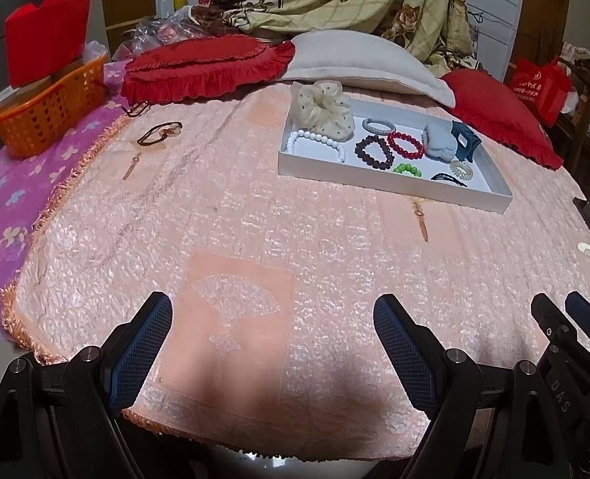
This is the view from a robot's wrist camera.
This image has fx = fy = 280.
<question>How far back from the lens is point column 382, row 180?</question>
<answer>Maybe 32.6cm.</answer>
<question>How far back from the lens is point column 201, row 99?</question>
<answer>Maybe 47.5cm.</answer>
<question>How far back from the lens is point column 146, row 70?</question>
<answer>Maybe 44.5cm.</answer>
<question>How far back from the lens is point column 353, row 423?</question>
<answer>Maybe 17.0cm.</answer>
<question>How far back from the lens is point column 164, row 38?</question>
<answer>Maybe 77.6cm.</answer>
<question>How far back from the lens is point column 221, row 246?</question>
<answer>Maybe 26.3cm.</answer>
